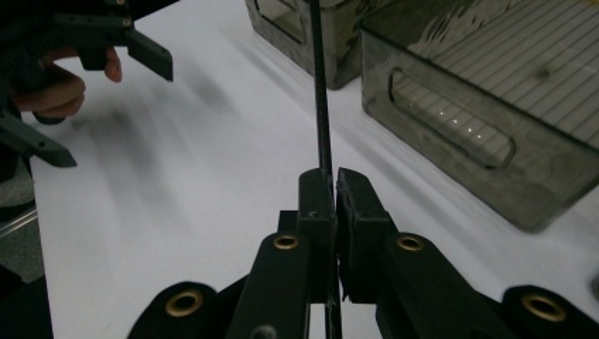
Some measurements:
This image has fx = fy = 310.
Say the depth of the spot at pixel (553,252). Measure in centimeters.
about 17.1 cm

Please tell me the depth of the spot at pixel (344,222) as seen from the camera. Measure in centimeters.
about 8.4 cm

From where this photo was taken, how far away is the spot at pixel (565,130)? Measure in centimeters.
about 21.3 cm

Judging from the image, how far is the spot at pixel (553,252) from the spot at pixel (478,184)? Measure in centimeters.
about 5.2 cm

Between the spot at pixel (329,228) and the spot at pixel (253,232), which is further from where the shot was taken?
the spot at pixel (253,232)

Checking: how far is the spot at pixel (43,144) from my camera right now? Measure in centimeters.
about 17.0 cm

How far does the camera sit from the spot at pixel (478,184)? Measure in centimeters.
about 18.7 cm

